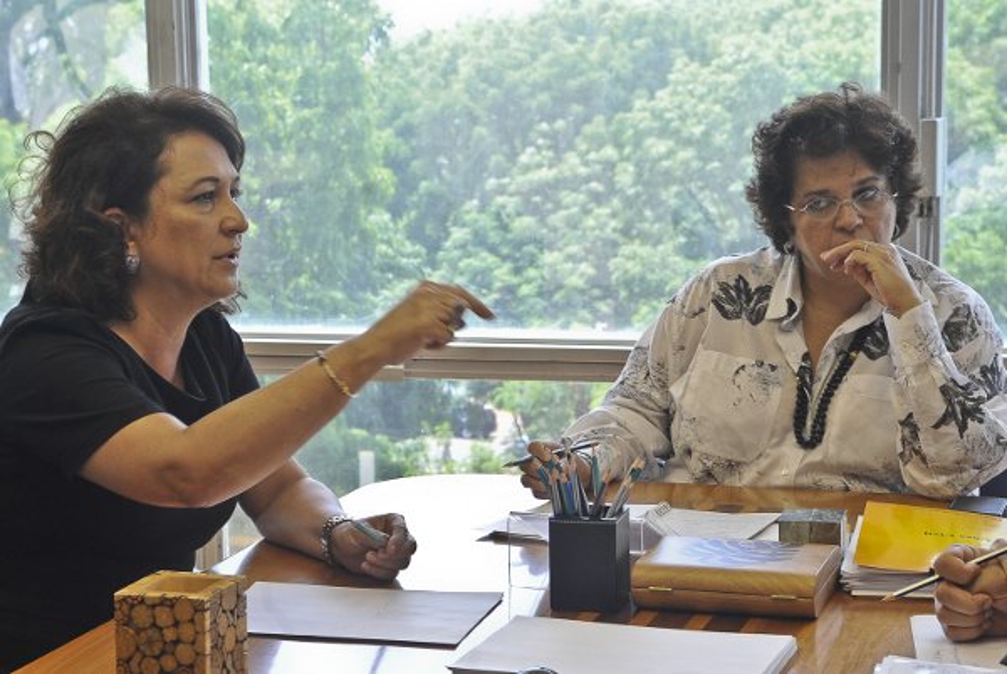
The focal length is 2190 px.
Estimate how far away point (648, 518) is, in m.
2.541
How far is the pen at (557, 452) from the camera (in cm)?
289.3
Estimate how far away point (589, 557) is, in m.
2.236
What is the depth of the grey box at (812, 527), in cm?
238.6
